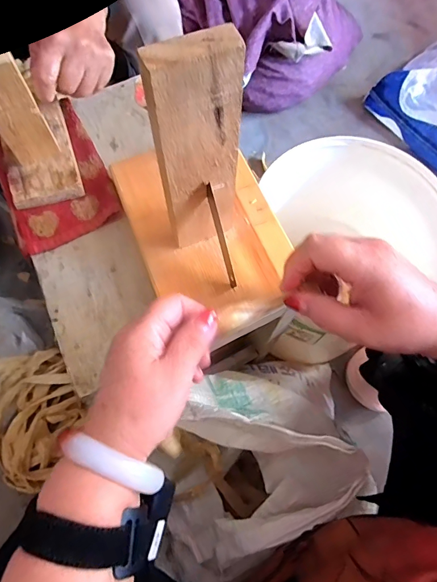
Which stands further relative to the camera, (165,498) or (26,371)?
(26,371)

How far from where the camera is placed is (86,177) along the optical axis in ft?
1.473

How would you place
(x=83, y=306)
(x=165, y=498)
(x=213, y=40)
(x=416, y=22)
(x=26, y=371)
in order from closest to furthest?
(x=213, y=40) → (x=165, y=498) → (x=83, y=306) → (x=26, y=371) → (x=416, y=22)

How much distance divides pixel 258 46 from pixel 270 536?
948 millimetres

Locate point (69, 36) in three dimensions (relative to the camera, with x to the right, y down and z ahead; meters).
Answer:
(-0.153, -0.261, 0.409)

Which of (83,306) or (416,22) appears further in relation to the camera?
(416,22)

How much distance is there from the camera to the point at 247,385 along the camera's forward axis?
1.842 ft

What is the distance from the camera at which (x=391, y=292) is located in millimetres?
253

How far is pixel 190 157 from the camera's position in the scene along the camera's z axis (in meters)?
0.284

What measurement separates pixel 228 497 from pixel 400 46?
1323 mm

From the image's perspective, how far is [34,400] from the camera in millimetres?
751

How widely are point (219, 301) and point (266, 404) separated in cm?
24.6

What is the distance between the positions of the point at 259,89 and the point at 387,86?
33.3 centimetres

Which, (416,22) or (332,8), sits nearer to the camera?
(332,8)

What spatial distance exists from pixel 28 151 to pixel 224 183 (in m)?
0.230

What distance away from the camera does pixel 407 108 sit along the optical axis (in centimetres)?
101.9

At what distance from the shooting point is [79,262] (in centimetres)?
41.2

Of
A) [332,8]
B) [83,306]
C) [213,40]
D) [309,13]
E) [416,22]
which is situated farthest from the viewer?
[416,22]

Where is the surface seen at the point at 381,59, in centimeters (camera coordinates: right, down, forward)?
(48.0, -68.2, 117.3)

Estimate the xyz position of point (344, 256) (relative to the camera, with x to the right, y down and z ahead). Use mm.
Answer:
(82, -23, 259)

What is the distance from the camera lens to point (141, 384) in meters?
0.239

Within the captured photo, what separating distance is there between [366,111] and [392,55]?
26.9 cm

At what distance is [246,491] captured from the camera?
23.37 inches
